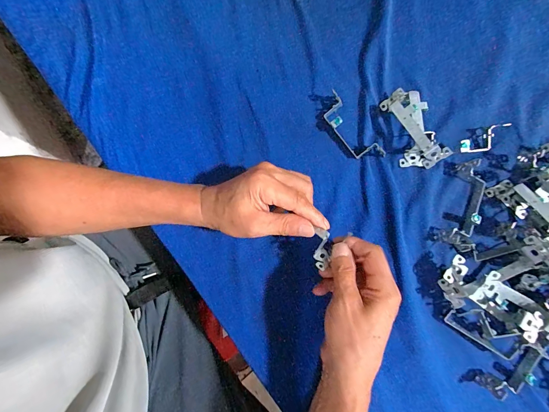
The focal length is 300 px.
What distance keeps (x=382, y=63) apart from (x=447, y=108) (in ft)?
0.35

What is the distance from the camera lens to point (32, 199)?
28.6cm

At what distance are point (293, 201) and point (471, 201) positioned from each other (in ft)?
0.77

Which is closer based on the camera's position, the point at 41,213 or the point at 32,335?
the point at 32,335

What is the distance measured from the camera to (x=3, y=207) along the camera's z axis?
11.01 inches

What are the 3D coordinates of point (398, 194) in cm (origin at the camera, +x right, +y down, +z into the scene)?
(15.5, -1.4, 37.1)

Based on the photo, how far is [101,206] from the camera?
309mm

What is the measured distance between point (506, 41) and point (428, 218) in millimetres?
280

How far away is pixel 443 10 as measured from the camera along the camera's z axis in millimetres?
428

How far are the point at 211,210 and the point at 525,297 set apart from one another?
0.36 metres

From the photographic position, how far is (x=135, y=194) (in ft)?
1.02

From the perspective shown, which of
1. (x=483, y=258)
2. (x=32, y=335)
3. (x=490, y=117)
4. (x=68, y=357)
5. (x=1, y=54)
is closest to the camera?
(x=32, y=335)

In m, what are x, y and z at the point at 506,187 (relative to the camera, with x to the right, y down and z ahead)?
(0.286, -0.023, 0.364)

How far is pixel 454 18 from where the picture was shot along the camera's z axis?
0.42 metres

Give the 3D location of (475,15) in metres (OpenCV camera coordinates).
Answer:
(0.288, -0.272, 0.423)

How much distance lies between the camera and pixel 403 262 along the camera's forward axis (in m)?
0.35

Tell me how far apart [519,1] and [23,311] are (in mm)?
697

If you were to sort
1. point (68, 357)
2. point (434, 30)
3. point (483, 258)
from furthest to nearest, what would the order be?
point (434, 30), point (483, 258), point (68, 357)

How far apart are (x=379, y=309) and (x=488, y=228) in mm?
197

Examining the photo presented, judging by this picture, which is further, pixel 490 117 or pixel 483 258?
pixel 490 117

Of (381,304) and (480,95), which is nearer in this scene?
(381,304)

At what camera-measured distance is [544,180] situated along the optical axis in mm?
335

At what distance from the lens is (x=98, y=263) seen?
1.171 ft
